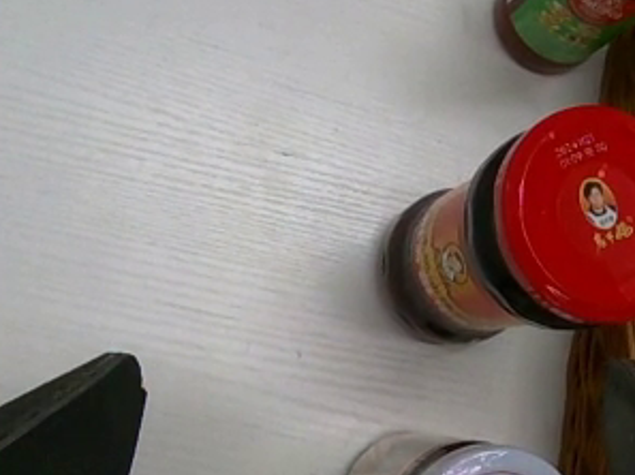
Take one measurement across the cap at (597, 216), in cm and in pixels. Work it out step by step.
Real size ≈ 6.6 cm
Edges: (597, 105), (597, 324)
Apparent size = 324 − 105 = 219 px
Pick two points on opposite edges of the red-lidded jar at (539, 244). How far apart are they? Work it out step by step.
Real size ≈ 5.7 cm
Edges: (527, 132), (549, 325)
Apparent size = √((549 − 527)² + (325 − 132)²) = 194 px
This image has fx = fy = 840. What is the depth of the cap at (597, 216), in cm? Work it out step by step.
Distance from the camera = focal length × real size / apparent size = 840 × 6.6 / 219 = 25.3 cm
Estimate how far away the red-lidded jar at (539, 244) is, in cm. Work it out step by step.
Distance from the camera = focal length × real size / apparent size = 840 × 5.7 / 194 = 24.7 cm
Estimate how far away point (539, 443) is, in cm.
37.8
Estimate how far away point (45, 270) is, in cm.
32.6
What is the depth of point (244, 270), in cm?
34.9
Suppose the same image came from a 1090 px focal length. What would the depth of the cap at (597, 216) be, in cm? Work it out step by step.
Distance from the camera = focal length × real size / apparent size = 1090 × 6.6 / 219 = 32.8 cm
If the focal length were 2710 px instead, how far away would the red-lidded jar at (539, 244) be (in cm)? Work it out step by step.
Distance from the camera = focal length × real size / apparent size = 2710 × 5.7 / 194 = 79.6 cm
